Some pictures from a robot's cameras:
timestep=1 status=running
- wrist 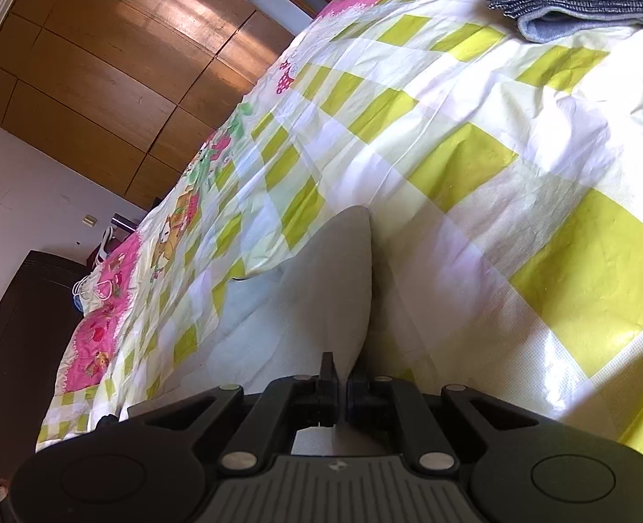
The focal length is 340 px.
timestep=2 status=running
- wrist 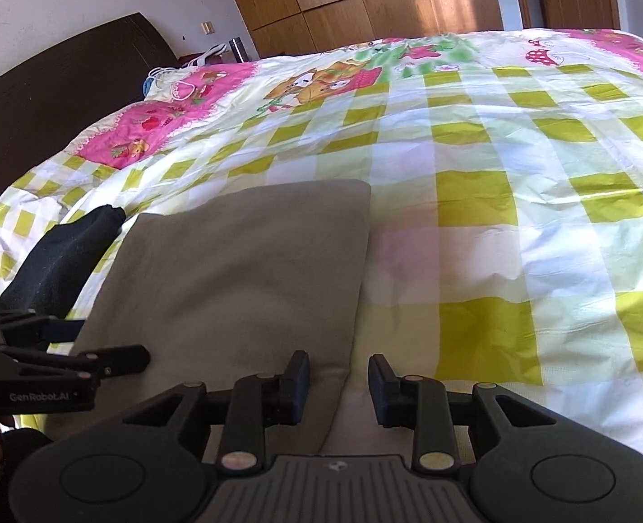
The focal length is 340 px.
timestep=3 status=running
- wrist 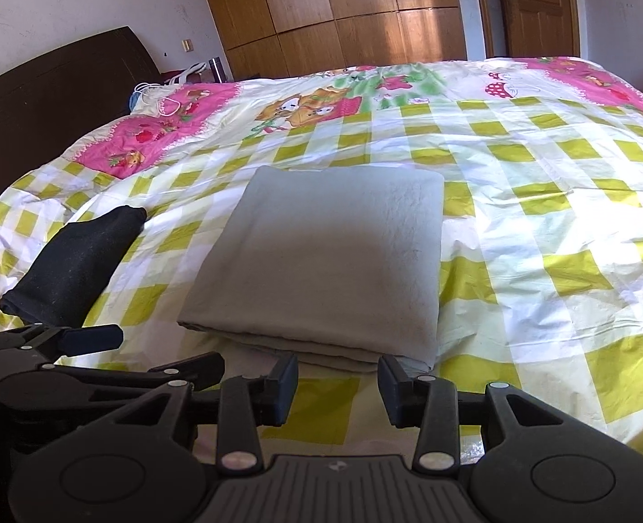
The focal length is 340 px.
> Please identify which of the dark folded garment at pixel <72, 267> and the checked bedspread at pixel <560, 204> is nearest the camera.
checked bedspread
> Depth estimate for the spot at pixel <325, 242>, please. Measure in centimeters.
28.1
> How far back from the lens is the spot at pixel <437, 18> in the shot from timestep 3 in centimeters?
167.9
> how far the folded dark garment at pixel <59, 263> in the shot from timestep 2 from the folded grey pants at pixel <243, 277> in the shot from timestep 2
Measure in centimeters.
32.1
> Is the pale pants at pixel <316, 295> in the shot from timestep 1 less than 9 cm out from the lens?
No.
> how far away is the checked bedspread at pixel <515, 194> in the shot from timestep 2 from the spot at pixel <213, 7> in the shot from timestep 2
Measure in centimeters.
226.6
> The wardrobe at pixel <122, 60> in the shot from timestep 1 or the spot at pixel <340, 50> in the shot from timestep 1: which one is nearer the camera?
spot at pixel <340, 50> in the shot from timestep 1
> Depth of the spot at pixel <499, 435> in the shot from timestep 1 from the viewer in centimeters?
5.7
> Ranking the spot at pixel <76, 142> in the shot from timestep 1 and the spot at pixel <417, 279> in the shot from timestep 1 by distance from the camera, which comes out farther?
spot at pixel <76, 142> in the shot from timestep 1
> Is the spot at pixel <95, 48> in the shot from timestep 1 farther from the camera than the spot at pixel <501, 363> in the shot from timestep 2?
Yes.
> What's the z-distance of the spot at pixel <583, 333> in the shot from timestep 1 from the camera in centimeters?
8.7
